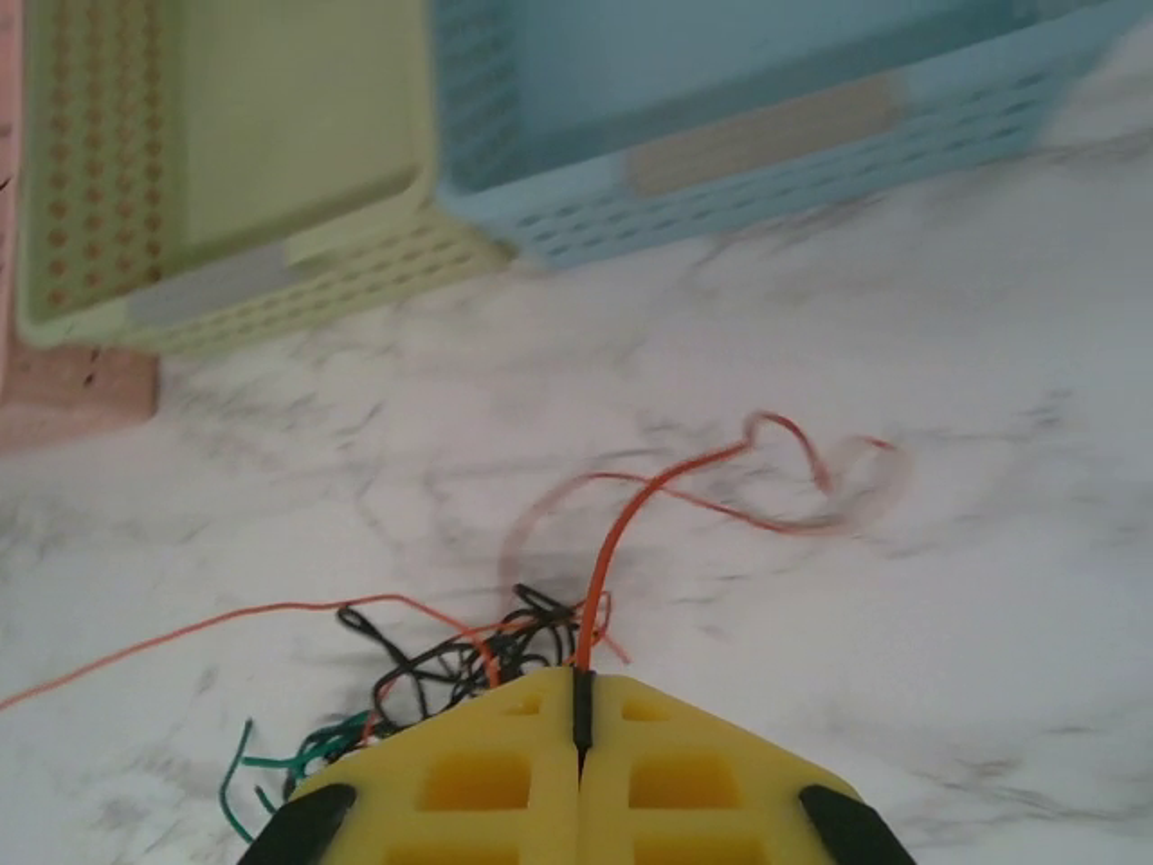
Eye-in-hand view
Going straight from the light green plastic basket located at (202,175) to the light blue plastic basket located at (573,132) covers 21.8 cm.
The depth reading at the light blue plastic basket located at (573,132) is 31.6 cm.
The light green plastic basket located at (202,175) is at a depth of 38.9 cm.
